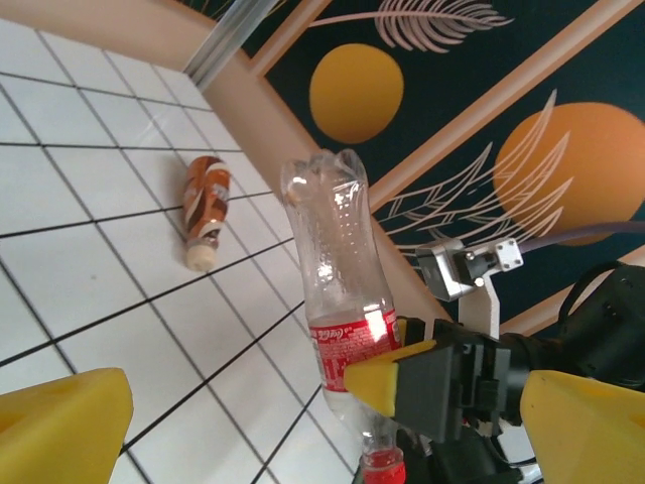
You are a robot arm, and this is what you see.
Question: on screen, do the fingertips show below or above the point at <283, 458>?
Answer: above

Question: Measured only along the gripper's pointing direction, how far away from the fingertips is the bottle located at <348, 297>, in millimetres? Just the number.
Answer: 155

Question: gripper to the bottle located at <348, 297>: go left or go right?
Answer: right

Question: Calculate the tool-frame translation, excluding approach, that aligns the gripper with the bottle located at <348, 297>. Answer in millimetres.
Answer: 16 to the right, 79 down

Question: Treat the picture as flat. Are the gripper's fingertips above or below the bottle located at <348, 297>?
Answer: below

